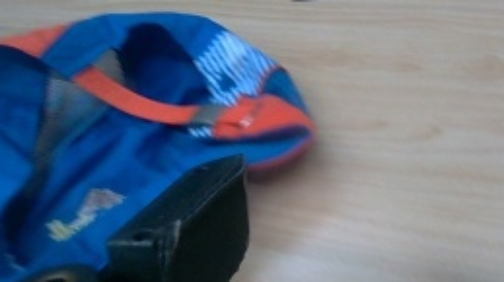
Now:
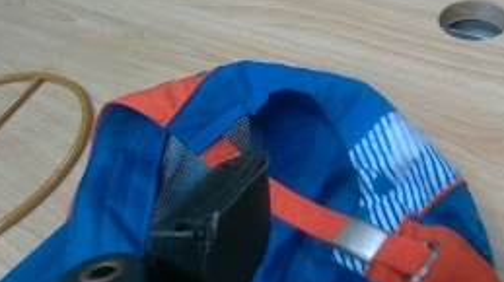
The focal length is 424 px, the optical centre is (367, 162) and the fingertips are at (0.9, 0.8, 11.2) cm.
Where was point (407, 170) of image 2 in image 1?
[240, 66]
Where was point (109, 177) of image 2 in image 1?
out of view
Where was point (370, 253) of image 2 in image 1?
[215, 120]
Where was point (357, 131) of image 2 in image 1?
[200, 48]
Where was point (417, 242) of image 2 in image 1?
[249, 106]
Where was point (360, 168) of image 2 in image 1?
[206, 72]
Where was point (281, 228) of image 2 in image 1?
[147, 125]
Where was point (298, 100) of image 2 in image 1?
[154, 35]
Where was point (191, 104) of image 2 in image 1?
[62, 42]
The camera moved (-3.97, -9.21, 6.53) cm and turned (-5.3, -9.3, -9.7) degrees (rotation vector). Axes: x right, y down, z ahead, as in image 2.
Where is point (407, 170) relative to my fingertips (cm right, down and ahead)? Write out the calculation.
In image 1: (240, 66)
Lens distortion: small
With the camera's turn undone = (240, 66) rotated by (5.3, 9.3, 9.7) degrees = (330, 13)
Parallax in y = 13 − 170 = -157 px
Pixels from centre = 13 − 162 = -149 px
Depth = (focal length × move down − pixels from centre × move ahead) ÷ parallax = (424 × (-9.21) − (-149) × 6.53) ÷ (-157) = (-3905.04 − (-972.97)) ÷ (-157) = -2932.07 ÷ (-157) = 18.7 cm
Right of the camera = (x − centre x) × depth ÷ focal length = (407 − 367) × 18.7 ÷ 424 = 1.8 cm
Down from the camera = (y − centre y) × depth ÷ focal length = (170 − 162) × 18.7 ÷ 424 = 0.4 cm
From the fingertips = (right, down, depth) − fingertips = (1.8, 0.4, 18.7) − (0.9, 0.8, 11.2) = (0.9, -0.4, 7.5) cm
Would the fingertips close on that exact spot? no
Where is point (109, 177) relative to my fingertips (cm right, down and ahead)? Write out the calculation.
In image 1: out of view, so can't triangulate
Depth ≈ 19.7 cm
Right of the camera = (x − centre x) × depth ÷ focal length = (109 − 367) × 19.7 ÷ 424 = -12.0 cm
Down from the camera = (y − centre y) × depth ÷ focal length = (177 − 162) × 19.7 ÷ 424 = 0.7 cm
From the fingertips = (right, down, depth) − fingertips = (-12.0, 0.7, 19.7) − (0.9, 0.8, 11.2) = (-12.9, -0.1, 8.5) cm
Would the fingertips close on that exact spot? no
